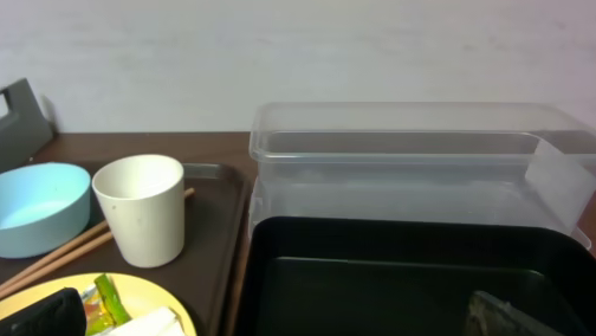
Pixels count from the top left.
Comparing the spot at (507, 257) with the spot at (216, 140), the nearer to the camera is the spot at (507, 257).
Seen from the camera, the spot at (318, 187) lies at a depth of 34.8 centimetres.
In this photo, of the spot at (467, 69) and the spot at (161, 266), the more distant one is the spot at (467, 69).
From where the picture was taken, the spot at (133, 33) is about 54.0 centimetres away.
